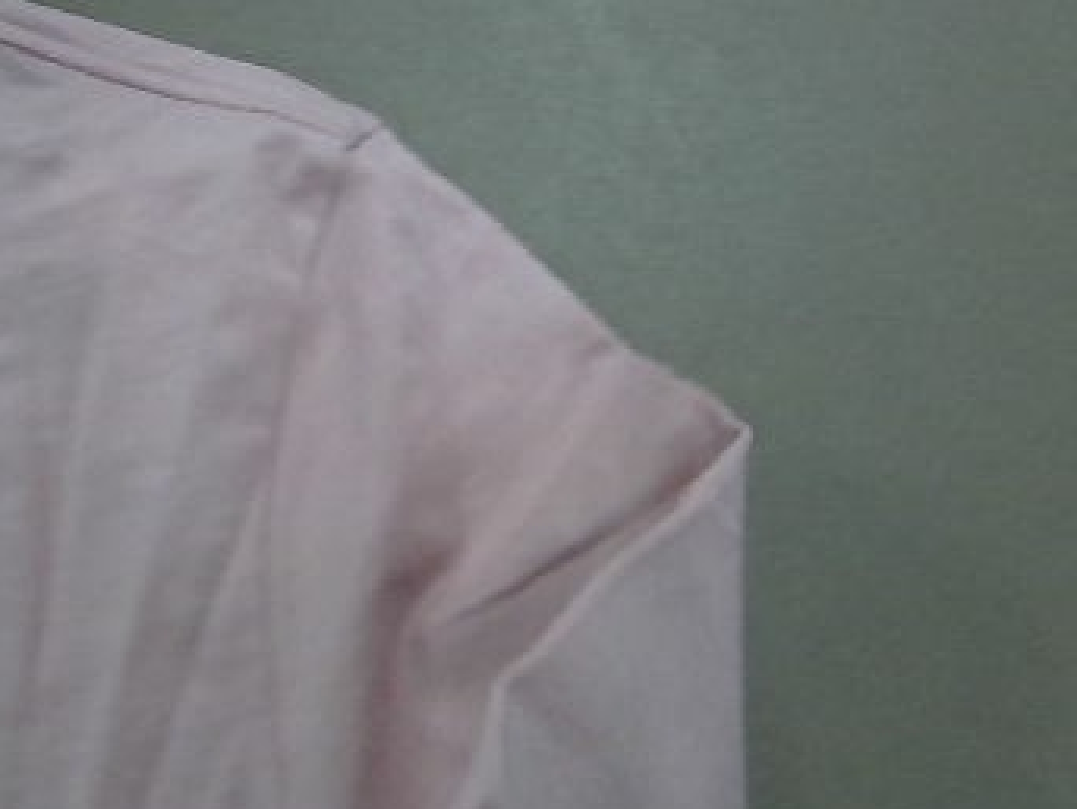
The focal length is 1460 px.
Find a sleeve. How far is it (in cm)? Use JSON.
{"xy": [508, 498], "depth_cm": 25.6}
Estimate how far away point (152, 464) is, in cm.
26.1
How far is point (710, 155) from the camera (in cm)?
28.5
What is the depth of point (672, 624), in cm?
21.5
